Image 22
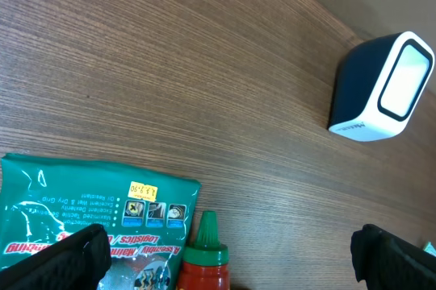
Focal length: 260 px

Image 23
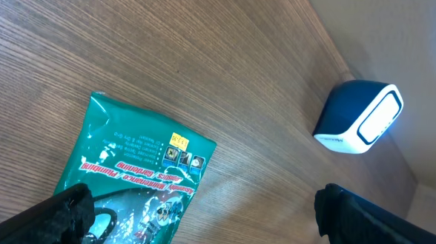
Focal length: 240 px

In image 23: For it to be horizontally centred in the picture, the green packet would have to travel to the right.
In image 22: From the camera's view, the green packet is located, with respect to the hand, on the left.
